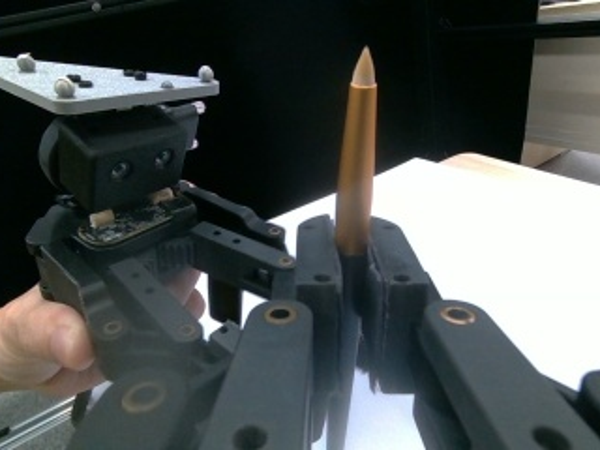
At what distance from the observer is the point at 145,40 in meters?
0.896

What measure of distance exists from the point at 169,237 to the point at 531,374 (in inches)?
6.15

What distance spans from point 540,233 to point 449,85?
1.051 meters

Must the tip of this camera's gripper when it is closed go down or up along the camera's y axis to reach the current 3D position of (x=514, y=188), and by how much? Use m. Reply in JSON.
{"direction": "up", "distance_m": 0.051}

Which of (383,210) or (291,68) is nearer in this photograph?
(383,210)

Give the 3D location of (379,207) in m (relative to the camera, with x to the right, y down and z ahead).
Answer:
(0.103, -0.023, 0.522)

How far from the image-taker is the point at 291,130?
1.088 metres

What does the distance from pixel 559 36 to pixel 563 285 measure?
988 millimetres

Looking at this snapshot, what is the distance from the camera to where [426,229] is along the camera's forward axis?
0.451m

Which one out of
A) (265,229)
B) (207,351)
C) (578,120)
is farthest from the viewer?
(578,120)

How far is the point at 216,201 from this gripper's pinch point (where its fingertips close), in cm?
10.2

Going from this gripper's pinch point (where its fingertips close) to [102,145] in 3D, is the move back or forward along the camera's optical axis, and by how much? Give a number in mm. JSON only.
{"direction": "forward", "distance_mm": 46}

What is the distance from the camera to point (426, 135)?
1.332 metres

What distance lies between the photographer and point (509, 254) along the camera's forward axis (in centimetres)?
38.3

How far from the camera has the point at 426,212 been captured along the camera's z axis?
0.483m

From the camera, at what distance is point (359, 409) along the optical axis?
0.276m

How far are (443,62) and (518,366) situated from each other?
1398 mm

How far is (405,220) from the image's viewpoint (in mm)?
479

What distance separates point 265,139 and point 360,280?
998 mm

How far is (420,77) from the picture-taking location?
1260mm

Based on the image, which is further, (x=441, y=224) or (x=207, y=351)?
(x=441, y=224)

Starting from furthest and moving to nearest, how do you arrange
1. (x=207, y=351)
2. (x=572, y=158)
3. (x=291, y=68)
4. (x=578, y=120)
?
(x=572, y=158), (x=578, y=120), (x=291, y=68), (x=207, y=351)

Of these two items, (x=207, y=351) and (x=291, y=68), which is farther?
(x=291, y=68)

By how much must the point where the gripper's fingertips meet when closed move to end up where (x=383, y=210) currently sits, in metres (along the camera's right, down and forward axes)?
(0.094, -0.024, 0.398)

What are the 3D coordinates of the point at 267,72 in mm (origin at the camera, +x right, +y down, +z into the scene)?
(-81, -382, 1016)

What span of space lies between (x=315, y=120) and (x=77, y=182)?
1.003 metres

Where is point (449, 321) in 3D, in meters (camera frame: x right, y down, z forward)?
(0.025, 0.016, 0.068)
